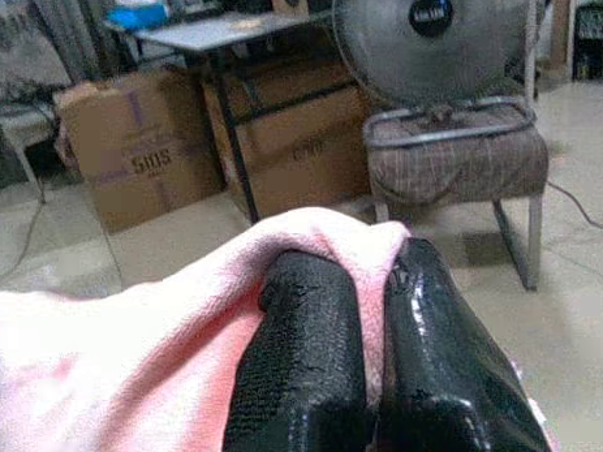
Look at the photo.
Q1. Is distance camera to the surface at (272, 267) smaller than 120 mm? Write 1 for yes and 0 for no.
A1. 1

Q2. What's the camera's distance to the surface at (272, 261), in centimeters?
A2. 9.0

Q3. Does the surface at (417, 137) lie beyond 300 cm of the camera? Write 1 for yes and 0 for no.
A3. 0

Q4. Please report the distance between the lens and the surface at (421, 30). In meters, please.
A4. 1.149

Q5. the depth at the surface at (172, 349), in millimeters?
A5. 106

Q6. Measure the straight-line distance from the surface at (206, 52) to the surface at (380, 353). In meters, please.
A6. 1.381

